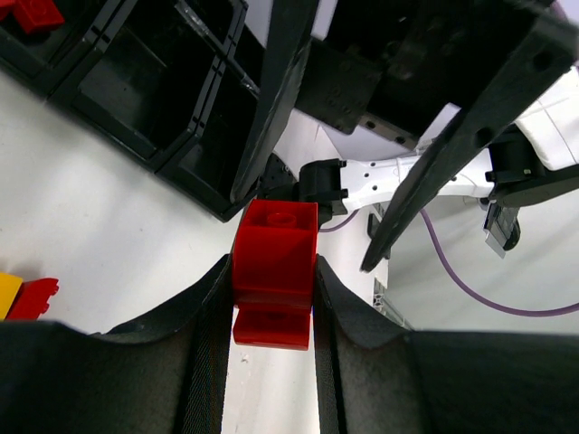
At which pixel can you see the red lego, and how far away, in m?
(274, 267), 0.133 m

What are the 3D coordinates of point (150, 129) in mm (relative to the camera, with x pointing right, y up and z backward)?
(-168, 109, -431)

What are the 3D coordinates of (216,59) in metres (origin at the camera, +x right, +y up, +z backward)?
(-0.090, 0.202, -0.445)

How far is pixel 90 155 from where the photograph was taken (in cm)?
36.6

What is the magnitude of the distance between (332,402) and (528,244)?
4.600ft

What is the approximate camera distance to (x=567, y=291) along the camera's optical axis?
4.453ft

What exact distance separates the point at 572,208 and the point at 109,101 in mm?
1241

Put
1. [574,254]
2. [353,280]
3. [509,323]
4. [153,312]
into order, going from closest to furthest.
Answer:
[153,312], [353,280], [574,254], [509,323]

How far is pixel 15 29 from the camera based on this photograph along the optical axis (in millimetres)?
321

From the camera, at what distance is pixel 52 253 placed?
319mm

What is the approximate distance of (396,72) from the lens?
171 mm

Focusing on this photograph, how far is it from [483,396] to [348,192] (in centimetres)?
46.7

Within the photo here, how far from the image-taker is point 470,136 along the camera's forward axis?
0.15 m

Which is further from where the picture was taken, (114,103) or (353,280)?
(353,280)

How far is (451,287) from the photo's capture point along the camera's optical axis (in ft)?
4.69

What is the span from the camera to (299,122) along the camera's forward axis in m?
0.75

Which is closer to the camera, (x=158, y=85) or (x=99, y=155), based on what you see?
(x=99, y=155)

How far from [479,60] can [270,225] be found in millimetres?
115
